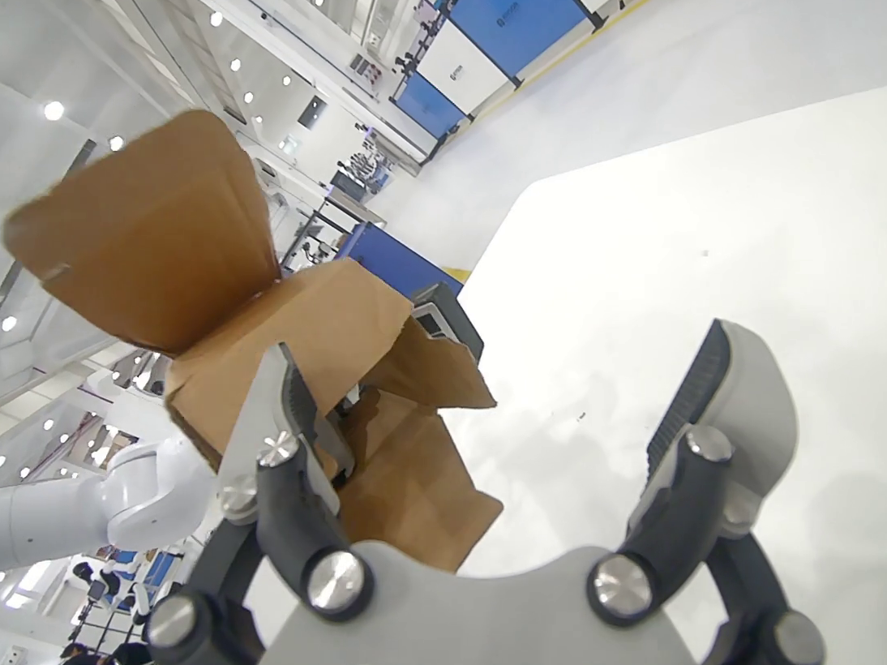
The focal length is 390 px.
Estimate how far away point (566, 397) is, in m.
0.432
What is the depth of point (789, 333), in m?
0.291
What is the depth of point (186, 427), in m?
0.127
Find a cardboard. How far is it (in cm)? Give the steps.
Pixel: (155, 239)
Edges: (82, 169), (480, 537)
Apparent size = √((480 − 82)² + (537 − 169)²) = 542 px
Physical size ≈ 18.8 cm
Depth = focal length × physical size ÷ apparent size = 390 × 18.8 ÷ 542 = 13.5 cm
